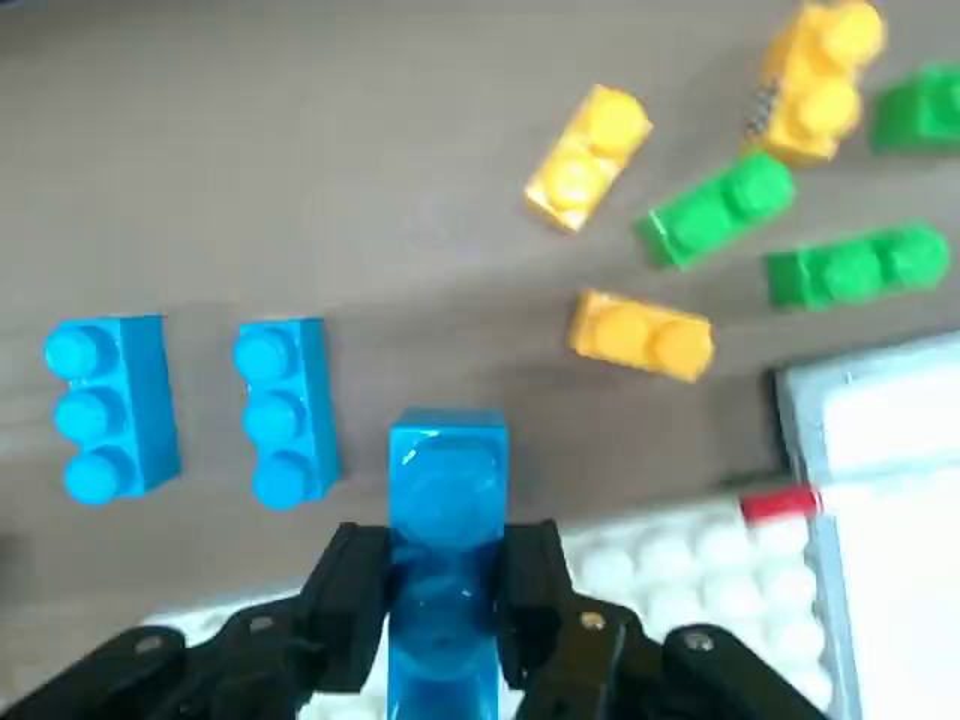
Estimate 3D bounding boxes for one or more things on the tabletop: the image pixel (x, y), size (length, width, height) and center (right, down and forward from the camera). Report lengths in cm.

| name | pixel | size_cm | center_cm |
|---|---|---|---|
| yellow toy brick | [602, 137] | [6.0, 3.3, 5.6] | [5.0, -9.6, 28.9] |
| green toy brick | [758, 188] | [6.3, 3.1, 5.5] | [11.3, -7.3, 29.1] |
| green toy brick | [866, 267] | [6.1, 3.0, 5.5] | [18.6, -4.7, 29.2] |
| yellow toy brick | [615, 329] | [6.4, 3.2, 5.5] | [7.9, -1.4, 29.9] |

